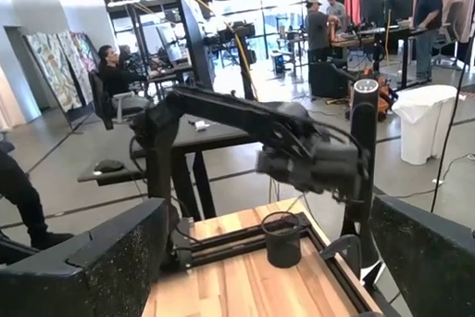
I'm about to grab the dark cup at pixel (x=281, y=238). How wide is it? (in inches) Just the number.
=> 3.1
